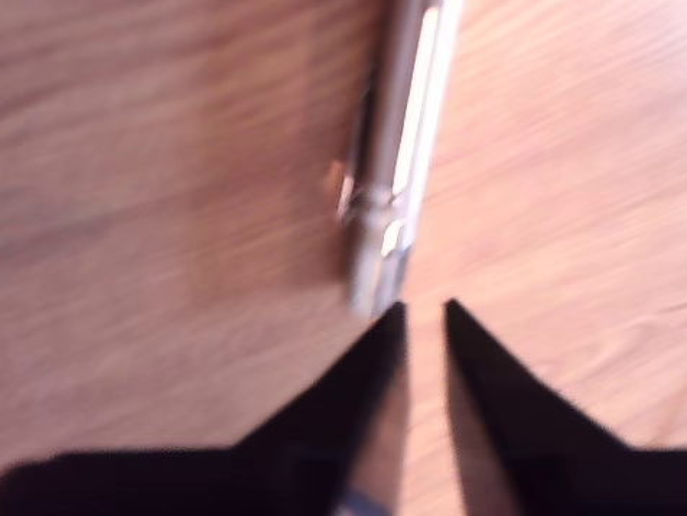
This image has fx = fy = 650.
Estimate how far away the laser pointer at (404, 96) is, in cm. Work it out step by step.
Physical size: about 2.0 cm
Opposite edges: (368, 88), (441, 104)
Size in the image = sqrt((441 - 368)^2 + (104 - 88)^2) = 75 px
Distance = focal length * physical size / size in the image = 650 * 2.0 / 75 = 17.3 cm
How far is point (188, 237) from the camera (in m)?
0.163
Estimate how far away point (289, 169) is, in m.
0.166
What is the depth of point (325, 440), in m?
0.081
